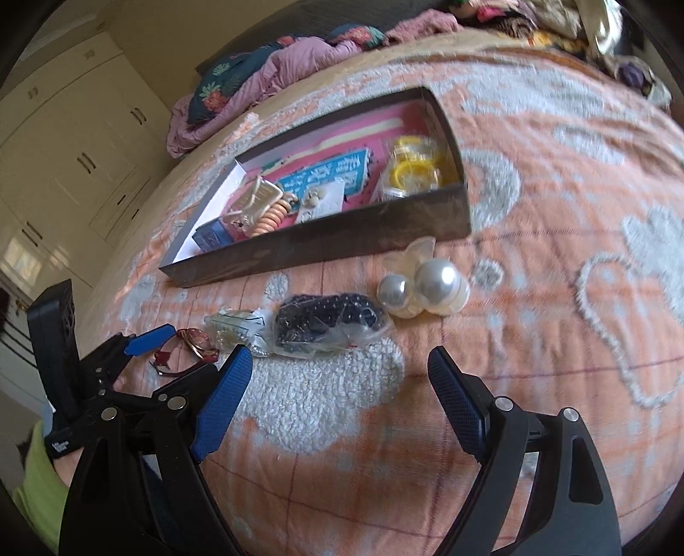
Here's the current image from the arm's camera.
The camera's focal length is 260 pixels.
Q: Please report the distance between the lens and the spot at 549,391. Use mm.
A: The camera is 82 mm from the spot at 549,391.
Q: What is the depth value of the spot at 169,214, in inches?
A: Maybe 21.2 in.
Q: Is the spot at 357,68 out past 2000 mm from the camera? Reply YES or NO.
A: NO
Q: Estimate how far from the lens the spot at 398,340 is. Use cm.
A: The spot at 398,340 sits about 13.7 cm away.
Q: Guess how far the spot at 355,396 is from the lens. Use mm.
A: It's roughly 131 mm from the lens.
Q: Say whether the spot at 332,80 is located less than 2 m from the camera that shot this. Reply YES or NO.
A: YES
